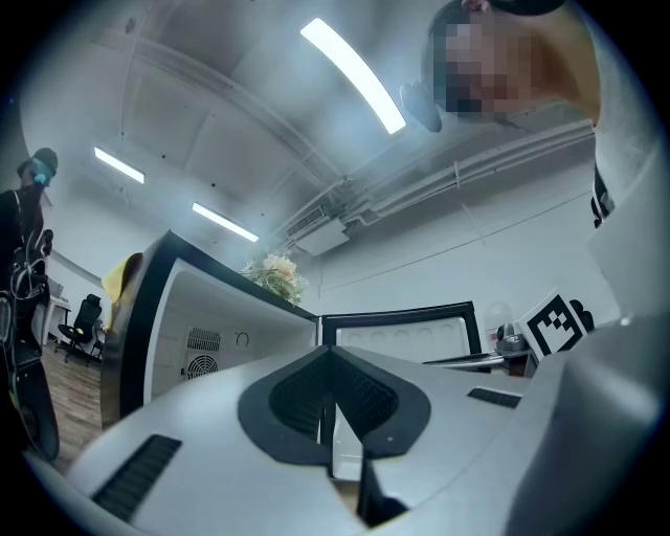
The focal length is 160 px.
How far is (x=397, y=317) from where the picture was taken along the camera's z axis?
1.215 feet

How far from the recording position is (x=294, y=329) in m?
0.428

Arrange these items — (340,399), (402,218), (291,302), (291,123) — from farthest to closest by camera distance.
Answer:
(402,218) > (291,123) > (291,302) > (340,399)

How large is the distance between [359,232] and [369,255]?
57.4 centimetres

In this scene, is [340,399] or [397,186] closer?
[340,399]

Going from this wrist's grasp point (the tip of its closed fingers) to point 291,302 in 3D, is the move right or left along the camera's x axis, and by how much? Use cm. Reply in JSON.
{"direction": "left", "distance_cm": 9.7}

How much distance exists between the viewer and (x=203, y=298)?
0.193 meters

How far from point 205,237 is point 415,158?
406.9 cm

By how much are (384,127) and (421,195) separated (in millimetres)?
1007

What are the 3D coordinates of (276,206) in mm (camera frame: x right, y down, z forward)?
(-1022, -1108, 2696)

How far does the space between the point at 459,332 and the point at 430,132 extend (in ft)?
7.825

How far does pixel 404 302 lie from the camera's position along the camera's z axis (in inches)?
77.22

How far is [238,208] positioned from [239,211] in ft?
0.263

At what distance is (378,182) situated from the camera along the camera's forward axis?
2.163 m

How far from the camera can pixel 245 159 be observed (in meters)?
1.856

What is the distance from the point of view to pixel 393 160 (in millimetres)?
1867

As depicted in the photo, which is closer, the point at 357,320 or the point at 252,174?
the point at 357,320

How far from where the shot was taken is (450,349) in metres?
0.304

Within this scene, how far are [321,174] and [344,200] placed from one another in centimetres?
55.1

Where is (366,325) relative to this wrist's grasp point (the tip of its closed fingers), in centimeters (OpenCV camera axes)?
(8.0, 9.6, 27.5)

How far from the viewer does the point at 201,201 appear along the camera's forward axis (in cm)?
232.5

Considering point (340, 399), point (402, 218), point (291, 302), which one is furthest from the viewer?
point (402, 218)

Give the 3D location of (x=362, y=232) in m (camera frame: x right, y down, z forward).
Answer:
(0.560, -0.637, 2.864)

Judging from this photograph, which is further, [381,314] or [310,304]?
[310,304]

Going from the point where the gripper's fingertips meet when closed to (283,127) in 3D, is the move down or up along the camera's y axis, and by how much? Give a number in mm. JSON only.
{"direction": "up", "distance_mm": 1811}

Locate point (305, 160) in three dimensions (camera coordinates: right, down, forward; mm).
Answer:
(-387, -1500, 1955)

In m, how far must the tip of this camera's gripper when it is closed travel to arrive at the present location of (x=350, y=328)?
0.308
